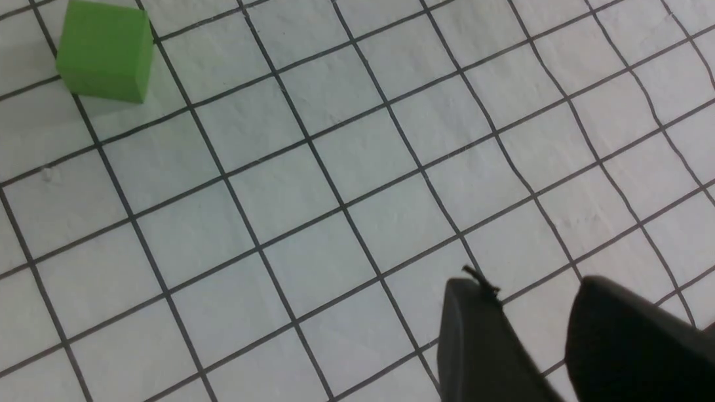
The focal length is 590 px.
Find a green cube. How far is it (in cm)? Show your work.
Location: (105, 53)
Endpoints: (60, 44), (151, 58)
Size in the image = √((151 - 60)² + (58 - 44)²) = 92 px
Actual size ≈ 4.1 cm
Depth = focal length × actual size / size in the image = 590 × 4.1 / 92 = 26.3 cm
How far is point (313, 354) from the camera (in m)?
0.288
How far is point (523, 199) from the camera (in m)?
0.326
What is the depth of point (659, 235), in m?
0.335
